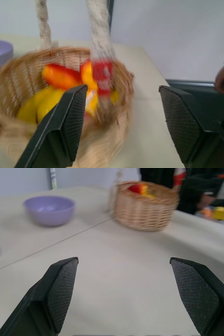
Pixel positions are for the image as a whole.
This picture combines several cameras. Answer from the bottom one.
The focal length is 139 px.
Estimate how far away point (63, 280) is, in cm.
7.5
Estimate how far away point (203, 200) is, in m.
0.881
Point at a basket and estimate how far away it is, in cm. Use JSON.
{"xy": [145, 209], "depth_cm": 37.3}
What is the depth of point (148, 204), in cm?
36.5
